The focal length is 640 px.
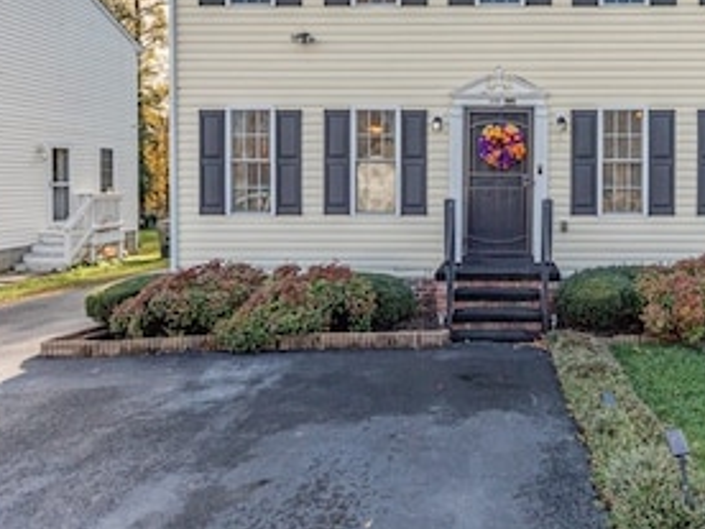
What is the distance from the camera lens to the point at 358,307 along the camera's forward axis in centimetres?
756

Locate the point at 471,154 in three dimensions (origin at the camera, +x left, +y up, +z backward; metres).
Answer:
(-1.65, 1.51, -8.50)

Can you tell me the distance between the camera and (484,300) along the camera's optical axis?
8003 mm

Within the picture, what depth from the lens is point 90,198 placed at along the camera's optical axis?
16.9m

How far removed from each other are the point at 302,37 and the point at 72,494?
6069mm

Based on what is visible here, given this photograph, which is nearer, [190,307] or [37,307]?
[190,307]

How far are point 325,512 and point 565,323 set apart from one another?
430 centimetres

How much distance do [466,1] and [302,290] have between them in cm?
434

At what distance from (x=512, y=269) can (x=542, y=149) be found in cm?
168

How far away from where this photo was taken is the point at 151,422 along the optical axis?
5.79 metres

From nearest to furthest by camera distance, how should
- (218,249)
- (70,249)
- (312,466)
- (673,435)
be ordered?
(673,435), (312,466), (218,249), (70,249)

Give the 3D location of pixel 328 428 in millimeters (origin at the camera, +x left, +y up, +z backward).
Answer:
(111, -1213, -5351)

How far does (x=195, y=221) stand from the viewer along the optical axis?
9.51 meters

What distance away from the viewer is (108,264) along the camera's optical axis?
54.7ft

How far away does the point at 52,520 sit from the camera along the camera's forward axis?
437cm

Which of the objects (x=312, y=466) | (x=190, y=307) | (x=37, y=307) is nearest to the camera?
(x=312, y=466)

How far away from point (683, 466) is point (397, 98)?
6.42 metres

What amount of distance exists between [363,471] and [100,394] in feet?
9.94

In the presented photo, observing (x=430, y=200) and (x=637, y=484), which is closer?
(x=637, y=484)

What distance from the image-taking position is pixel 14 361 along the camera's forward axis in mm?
7987

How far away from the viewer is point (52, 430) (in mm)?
5825

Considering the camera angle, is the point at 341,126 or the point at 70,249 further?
the point at 70,249

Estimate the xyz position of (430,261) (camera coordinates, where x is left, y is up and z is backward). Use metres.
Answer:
(-1.13, 0.06, -8.83)
